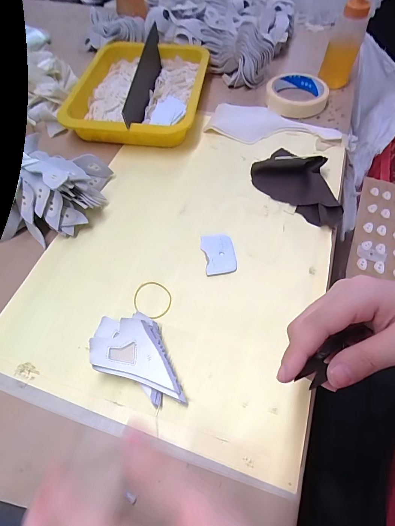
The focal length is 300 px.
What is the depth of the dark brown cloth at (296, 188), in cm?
38.9
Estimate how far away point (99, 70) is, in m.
0.46
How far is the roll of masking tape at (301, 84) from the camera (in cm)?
50.6
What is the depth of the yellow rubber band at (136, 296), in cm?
31.3
